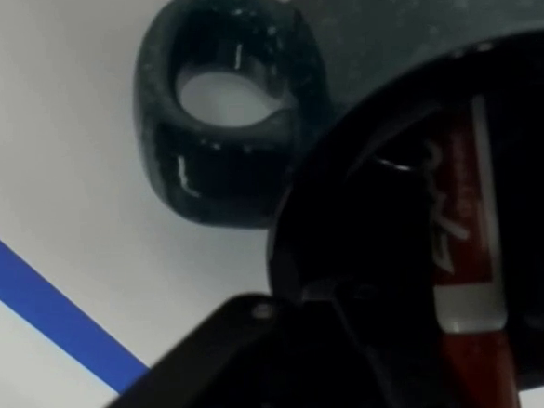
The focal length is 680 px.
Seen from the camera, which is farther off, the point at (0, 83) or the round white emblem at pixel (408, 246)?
I don't see any round white emblem in this image.
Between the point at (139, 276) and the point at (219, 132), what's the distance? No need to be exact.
About 15 cm, straight-line.
